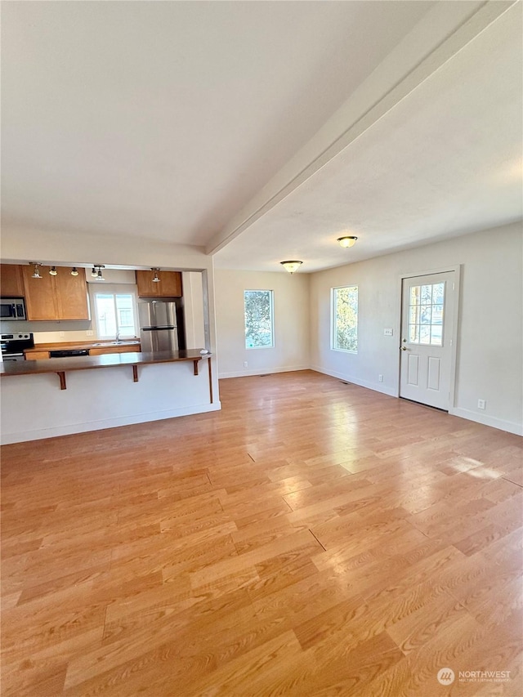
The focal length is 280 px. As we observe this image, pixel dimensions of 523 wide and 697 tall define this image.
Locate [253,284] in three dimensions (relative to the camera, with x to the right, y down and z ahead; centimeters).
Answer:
(-18, -147, 651)

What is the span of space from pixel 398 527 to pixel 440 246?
12.4ft

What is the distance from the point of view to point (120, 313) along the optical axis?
6.21m

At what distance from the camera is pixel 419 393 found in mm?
4488

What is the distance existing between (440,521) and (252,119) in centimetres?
277

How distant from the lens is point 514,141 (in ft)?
5.55

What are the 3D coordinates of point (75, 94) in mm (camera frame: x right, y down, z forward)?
(-858, -1173, 1303)

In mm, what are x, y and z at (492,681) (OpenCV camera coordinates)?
(921, 1326, 1126)

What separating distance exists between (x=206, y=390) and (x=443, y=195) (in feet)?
12.0

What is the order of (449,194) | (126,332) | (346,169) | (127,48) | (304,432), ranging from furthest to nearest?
(126,332) > (304,432) > (449,194) > (346,169) > (127,48)

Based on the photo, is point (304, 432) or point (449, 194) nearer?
point (449, 194)

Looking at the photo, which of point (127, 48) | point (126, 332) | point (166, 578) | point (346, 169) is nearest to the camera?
point (127, 48)

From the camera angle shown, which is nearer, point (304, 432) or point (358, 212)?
point (358, 212)

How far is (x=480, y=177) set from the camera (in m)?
2.13

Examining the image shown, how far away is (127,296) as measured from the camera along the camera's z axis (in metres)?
6.26

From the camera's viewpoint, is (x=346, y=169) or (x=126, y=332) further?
(x=126, y=332)

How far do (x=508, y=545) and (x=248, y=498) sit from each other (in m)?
1.72

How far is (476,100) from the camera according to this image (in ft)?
4.46

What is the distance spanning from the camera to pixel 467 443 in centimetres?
312

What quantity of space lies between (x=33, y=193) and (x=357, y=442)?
3.84m

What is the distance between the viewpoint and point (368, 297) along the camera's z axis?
537cm

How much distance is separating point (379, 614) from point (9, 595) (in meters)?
1.92

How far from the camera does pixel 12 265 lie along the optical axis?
485 centimetres
